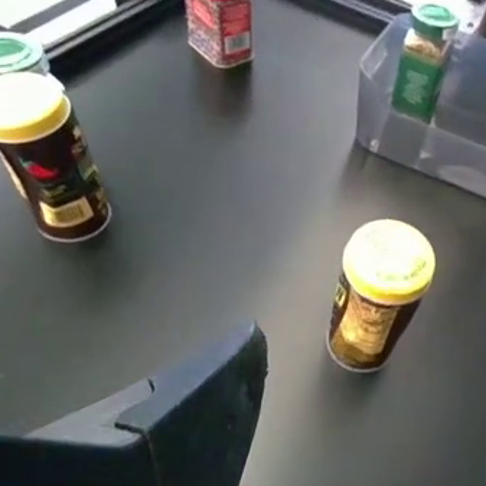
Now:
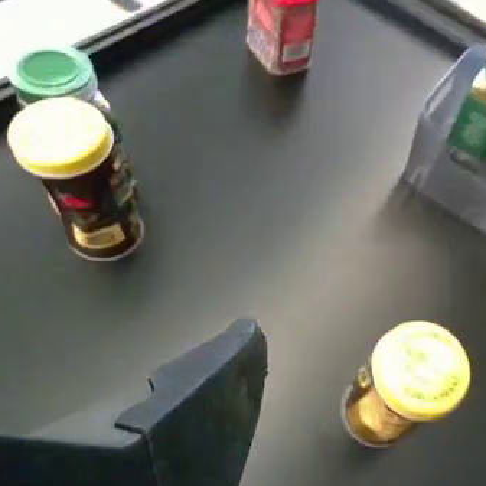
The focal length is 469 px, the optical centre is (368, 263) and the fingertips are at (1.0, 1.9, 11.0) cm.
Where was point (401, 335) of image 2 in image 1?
[366, 232]
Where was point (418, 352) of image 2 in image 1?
[384, 246]
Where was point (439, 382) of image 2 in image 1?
[407, 264]
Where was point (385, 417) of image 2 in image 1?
[365, 317]
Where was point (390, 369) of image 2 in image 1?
[361, 261]
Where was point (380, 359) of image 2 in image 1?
[350, 258]
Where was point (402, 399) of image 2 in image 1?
[377, 285]
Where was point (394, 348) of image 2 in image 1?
[361, 242]
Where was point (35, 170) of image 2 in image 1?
out of view
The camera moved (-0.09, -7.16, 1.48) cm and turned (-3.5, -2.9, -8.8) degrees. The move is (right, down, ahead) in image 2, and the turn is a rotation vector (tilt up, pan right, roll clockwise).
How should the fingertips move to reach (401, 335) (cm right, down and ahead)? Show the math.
Same point in image 1: (366, 232)
Lens distortion: small
With the camera's turn undone = (366, 232) rotated by (3.5, 2.9, 8.8) degrees = (397, 205)
Disparity in y = 205 - 335 = -130 px
Pixels from centre = 205 - 263 = -58 px
Depth = (focal length * move down - pixels from centre * move ahead) / disparity = (469 * (-7.16) - (-58) * 1.48) / (-130) = (-3358.04 - (-85.84)) / (-130) = -3272.2 / (-130) = 25.2 cm
Right of the camera = (x - centre x) * depth / focal length = (401 - 368) * 25.2 / 469 = 1.8 cm
Down from the camera = (y - centre y) * depth / focal length = (335 - 263) * 25.2 / 469 = 3.9 cm
From the fingertips = (right, down, depth) - fingertips = (1.8, 3.9, 25.2) - (1.0, 1.9, 11.0) = (0.8, 2.0, 14.2) cm
Would closing now pinch that exact spot? no
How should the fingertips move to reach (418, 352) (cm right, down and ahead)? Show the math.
Same point in image 1: (384, 246)
Lens distortion: small
With the camera's turn undone = (384, 246) rotated by (3.5, 2.9, 8.8) degrees = (412, 222)
Disparity in y = 222 - 352 = -130 px
Pixels from centre = 222 - 263 = -41 px
Depth = (focal length * move down - pixels from centre * move ahead) / disparity = (469 * (-7.16) - (-41) * 1.48) / (-130) = (-3358.04 - (-60.68)) / (-130) = -3297.36 / (-130) = 25.4 cm
Right of the camera = (x - centre x) * depth / focal length = (418 - 368) * 25.4 / 469 = 2.7 cm
Down from the camera = (y - centre y) * depth / focal length = (352 - 263) * 25.4 / 469 = 4.8 cm
From the fingertips = (right, down, depth) - fingertips = (2.7, 4.8, 25.4) - (1.0, 1.9, 11.0) = (1.7, 2.9, 14.4) cm
Would closing now pinch that exact spot? no
